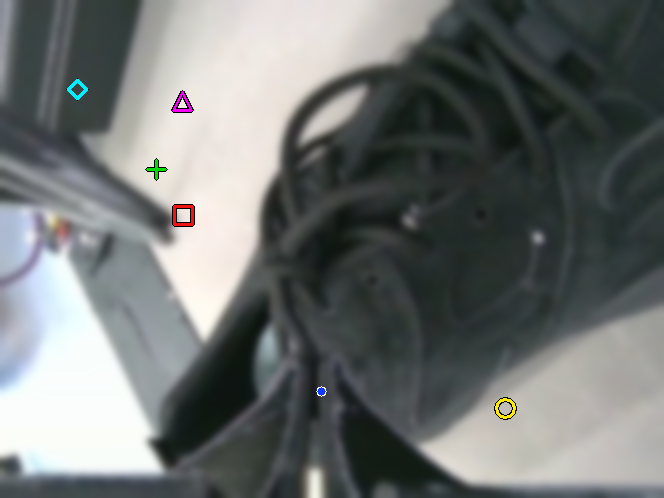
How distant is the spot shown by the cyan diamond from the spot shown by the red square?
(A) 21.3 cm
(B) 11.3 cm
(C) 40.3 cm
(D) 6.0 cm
B

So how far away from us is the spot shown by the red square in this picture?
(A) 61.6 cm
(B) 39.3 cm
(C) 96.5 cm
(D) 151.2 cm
B

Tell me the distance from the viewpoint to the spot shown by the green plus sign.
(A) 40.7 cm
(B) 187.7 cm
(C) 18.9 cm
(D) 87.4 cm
A

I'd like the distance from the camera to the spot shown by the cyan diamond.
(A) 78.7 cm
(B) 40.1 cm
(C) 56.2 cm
B

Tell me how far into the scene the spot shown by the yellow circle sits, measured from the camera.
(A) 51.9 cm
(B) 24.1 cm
B

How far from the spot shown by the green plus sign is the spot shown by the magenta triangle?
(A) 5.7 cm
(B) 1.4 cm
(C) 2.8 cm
A

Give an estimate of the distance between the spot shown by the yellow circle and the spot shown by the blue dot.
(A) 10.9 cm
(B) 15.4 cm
B

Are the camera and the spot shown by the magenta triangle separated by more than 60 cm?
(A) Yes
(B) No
B

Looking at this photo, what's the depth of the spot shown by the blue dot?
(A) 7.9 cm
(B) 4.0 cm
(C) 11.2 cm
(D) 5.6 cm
C

